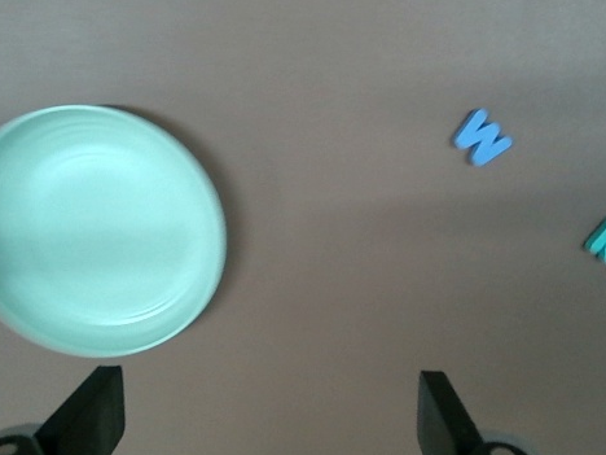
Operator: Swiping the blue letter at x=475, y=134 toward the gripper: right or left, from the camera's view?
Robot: left
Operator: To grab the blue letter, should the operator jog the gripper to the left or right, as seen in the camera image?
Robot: right
